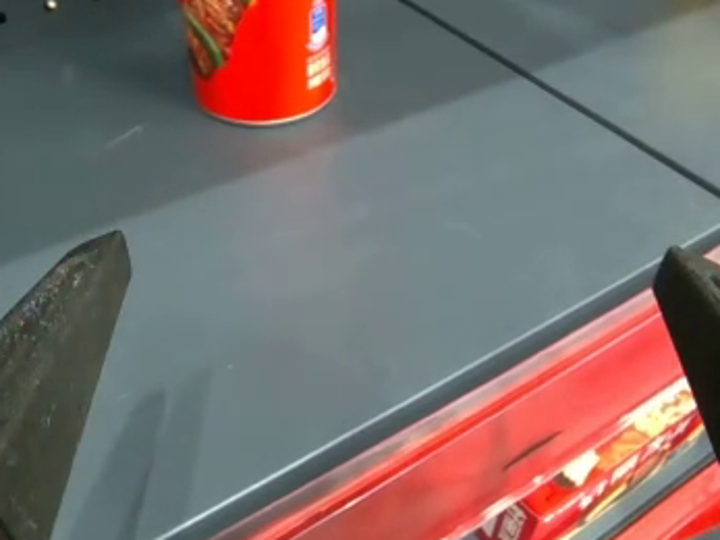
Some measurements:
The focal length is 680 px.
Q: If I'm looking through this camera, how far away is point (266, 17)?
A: The camera is 11.7 inches from point (266, 17).
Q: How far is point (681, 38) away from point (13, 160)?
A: approx 13.8 inches
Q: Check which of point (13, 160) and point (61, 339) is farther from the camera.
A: My answer is point (13, 160).
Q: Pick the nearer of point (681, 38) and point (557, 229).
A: Going with point (557, 229).
